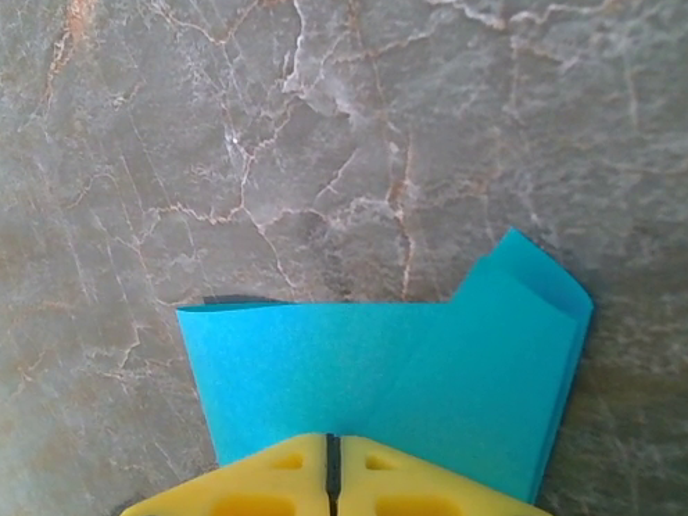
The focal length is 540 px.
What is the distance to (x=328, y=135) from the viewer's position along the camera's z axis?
0.254ft

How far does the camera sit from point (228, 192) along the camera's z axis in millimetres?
95

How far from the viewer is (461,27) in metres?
0.061

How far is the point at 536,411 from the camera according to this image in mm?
66

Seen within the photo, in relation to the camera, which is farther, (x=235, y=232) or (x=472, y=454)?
(x=235, y=232)

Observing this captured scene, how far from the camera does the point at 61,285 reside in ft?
0.510

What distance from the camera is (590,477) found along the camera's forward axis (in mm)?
65

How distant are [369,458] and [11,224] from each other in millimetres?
147

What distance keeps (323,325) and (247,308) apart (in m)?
0.018

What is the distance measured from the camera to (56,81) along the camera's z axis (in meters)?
0.125

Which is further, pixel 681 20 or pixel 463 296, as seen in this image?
pixel 463 296

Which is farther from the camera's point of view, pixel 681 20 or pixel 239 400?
pixel 239 400

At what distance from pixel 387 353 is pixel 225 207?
4.0 centimetres

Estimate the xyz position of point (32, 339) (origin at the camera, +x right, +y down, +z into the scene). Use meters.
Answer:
(-0.108, 0.028, 0.186)

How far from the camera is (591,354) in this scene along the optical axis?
6.1 cm

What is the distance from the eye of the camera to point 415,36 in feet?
0.212

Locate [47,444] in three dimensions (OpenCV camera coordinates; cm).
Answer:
(-11.6, 7.3, 20.9)

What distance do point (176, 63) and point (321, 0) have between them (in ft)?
0.116

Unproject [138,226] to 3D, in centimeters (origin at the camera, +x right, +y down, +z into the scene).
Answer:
(-4.5, -0.7, 11.9)

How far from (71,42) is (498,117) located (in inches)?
3.93

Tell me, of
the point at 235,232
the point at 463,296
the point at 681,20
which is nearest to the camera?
the point at 681,20

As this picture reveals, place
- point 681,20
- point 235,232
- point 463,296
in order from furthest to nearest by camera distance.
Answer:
point 235,232 → point 463,296 → point 681,20

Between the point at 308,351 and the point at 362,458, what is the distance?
0.019 m
